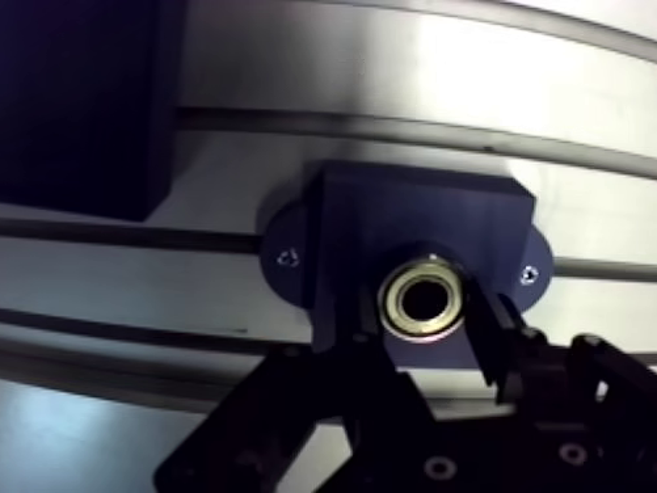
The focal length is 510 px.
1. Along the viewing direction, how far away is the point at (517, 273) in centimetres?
17.7cm
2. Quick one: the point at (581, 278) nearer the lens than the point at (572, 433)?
No
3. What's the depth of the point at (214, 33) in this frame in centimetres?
16.7cm
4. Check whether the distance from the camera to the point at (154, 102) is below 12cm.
No
